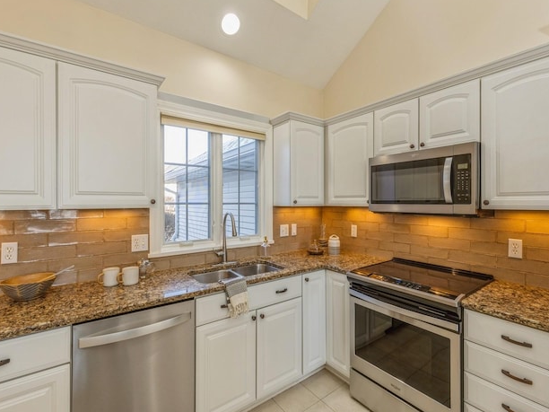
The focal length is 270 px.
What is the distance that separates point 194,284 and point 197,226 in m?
0.67

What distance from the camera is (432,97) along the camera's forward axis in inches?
73.4

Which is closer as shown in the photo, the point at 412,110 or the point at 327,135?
the point at 412,110

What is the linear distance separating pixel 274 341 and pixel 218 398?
1.61 ft

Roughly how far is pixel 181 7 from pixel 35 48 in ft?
3.40

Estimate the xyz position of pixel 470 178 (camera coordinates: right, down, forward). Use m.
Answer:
(1.20, -0.17, 1.62)

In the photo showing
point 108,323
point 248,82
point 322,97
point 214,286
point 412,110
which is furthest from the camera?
point 322,97

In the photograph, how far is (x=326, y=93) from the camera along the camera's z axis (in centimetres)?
305

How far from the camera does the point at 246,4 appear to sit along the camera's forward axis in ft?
6.86

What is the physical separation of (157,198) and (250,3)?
169 cm

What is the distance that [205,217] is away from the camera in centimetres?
236

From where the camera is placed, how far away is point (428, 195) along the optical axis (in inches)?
72.2

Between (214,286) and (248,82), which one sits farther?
(248,82)

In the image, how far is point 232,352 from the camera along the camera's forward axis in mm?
1750

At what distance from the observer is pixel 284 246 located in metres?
2.76

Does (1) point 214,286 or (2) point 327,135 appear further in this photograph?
(2) point 327,135

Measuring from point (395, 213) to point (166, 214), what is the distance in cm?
187

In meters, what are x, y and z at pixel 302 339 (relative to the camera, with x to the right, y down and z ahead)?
(0.23, 1.06, 2.13)

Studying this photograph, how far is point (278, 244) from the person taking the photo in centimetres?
272

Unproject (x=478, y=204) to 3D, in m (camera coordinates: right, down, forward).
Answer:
(1.27, -0.01, 1.65)

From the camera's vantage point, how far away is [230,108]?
2367mm

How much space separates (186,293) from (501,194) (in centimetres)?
195

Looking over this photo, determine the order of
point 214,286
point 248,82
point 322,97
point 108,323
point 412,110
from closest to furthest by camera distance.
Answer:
point 108,323
point 214,286
point 412,110
point 248,82
point 322,97
